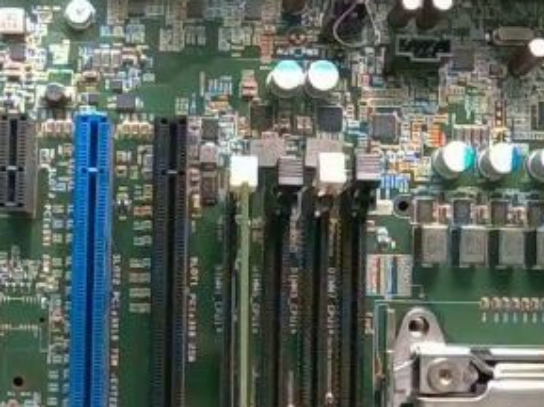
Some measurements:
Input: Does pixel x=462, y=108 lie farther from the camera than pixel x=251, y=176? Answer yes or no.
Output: yes
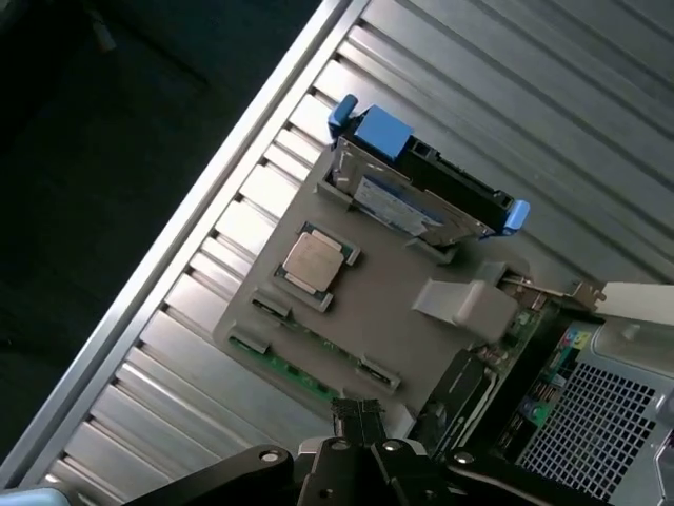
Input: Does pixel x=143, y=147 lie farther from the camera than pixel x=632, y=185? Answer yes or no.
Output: yes
